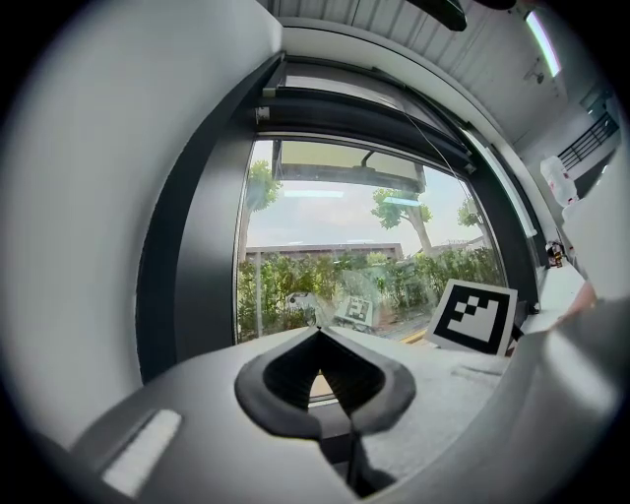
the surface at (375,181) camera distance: 38 centimetres
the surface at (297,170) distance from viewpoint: 33 centimetres
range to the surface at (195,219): 11 centimetres
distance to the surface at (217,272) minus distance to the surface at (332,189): -19 centimetres
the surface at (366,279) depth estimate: 32 centimetres
